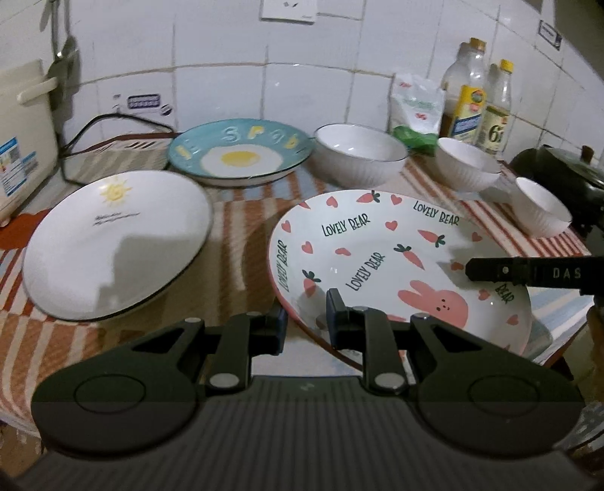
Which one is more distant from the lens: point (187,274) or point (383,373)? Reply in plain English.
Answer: The farther one is point (187,274).
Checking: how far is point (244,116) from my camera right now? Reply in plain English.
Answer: Point (244,116) sits about 45.0 cm away.
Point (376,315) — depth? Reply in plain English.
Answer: Its depth is about 10.1 cm.
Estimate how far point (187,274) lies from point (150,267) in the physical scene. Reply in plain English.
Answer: 3.8 cm or so.
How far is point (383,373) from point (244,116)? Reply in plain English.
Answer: approx 47.0 cm
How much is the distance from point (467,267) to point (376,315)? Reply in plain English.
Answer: About 13.7 cm.
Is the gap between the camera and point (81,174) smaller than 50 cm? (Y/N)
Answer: Y.
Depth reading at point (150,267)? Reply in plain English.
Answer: Roughly 22.4 cm.
